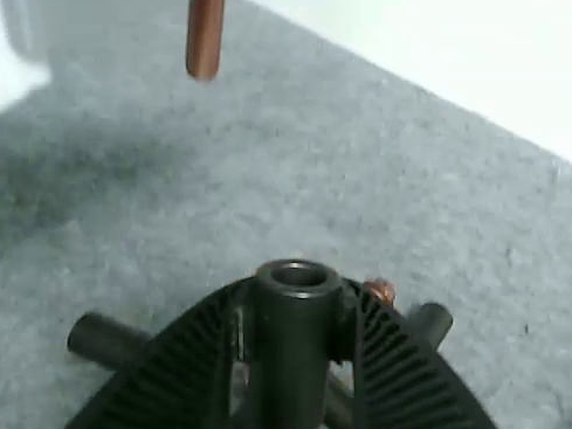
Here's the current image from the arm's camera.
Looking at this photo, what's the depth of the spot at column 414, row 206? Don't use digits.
Thirty-four centimetres.
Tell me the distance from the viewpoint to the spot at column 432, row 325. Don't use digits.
Twenty-five centimetres.
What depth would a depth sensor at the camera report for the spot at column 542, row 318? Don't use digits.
Twenty-eight centimetres.
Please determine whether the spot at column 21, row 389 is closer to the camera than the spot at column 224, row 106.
Yep.
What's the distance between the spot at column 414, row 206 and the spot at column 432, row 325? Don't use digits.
Eleven centimetres.
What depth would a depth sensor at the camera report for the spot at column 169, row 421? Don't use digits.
Eight centimetres.
